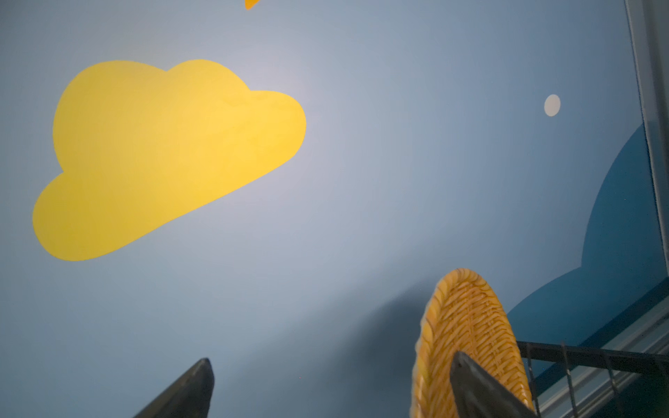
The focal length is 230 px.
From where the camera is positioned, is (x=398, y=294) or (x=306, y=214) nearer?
(x=306, y=214)

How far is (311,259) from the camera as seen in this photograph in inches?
9.82

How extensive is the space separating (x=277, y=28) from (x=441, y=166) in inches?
8.45

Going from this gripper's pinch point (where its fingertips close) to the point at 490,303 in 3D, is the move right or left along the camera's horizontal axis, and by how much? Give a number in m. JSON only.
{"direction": "right", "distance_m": 0.139}

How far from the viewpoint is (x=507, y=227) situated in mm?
305

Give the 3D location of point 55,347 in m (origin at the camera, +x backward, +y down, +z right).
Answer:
(-0.206, 0.095, -0.243)

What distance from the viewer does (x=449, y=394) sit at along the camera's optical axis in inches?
5.65

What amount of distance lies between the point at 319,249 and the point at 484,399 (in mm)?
190

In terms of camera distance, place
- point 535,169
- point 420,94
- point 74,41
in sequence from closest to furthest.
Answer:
point 74,41 → point 420,94 → point 535,169

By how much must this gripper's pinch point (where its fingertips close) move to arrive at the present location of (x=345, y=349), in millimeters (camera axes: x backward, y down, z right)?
(-176, 76, 19)

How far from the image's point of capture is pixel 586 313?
357 mm

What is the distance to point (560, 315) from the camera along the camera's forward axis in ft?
1.130

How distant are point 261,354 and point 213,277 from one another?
92 millimetres

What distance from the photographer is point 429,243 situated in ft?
0.919

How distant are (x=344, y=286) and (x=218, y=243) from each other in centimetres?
13.7

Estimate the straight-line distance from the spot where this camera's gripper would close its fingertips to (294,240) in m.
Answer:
0.159

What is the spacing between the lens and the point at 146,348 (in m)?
0.223

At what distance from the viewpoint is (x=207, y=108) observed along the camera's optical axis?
212mm

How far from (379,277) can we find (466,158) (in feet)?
0.552

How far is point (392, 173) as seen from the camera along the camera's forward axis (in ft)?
0.851

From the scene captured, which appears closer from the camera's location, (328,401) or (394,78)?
(394,78)

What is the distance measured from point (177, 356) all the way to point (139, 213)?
0.435 ft

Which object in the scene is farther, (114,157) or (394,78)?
(394,78)

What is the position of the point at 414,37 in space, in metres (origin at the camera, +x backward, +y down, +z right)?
(-0.247, -0.191, 0.090)

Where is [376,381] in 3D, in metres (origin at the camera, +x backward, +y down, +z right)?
(-0.284, 0.170, 0.058)

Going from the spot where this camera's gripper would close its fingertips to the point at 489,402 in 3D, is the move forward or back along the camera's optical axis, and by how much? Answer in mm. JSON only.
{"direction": "back", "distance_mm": 24}

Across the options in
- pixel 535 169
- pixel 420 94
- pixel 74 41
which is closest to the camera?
pixel 74 41
